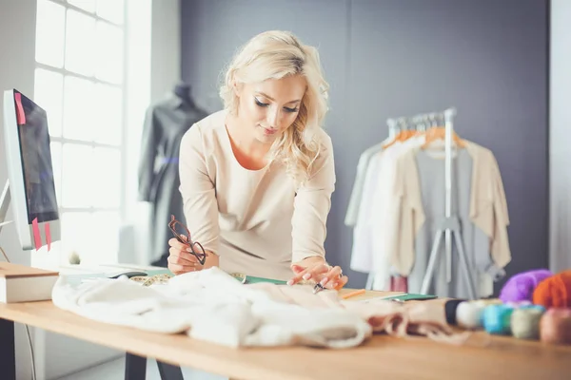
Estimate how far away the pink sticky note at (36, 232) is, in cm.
113.3
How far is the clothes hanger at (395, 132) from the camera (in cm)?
249.8
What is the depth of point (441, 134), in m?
2.428
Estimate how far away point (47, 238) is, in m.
1.234
